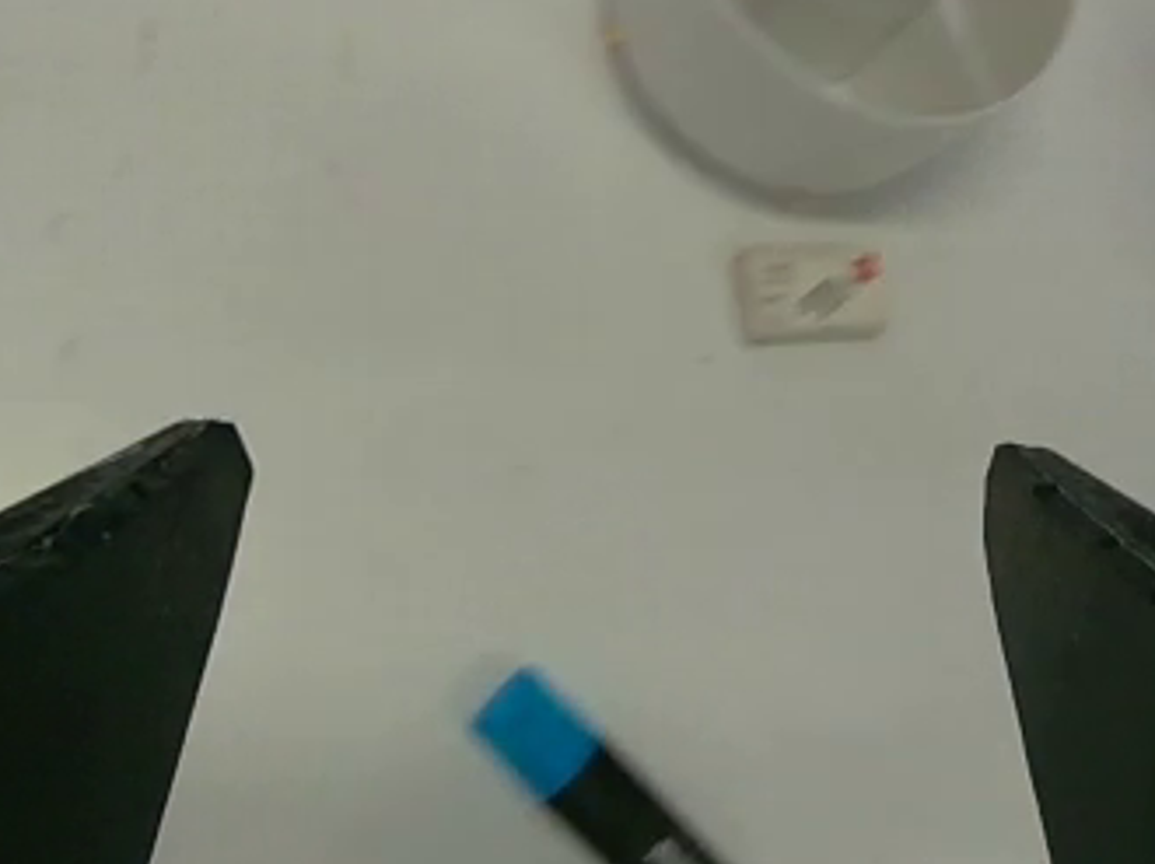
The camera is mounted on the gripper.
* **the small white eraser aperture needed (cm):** 3.5
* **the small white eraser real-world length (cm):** 5.7
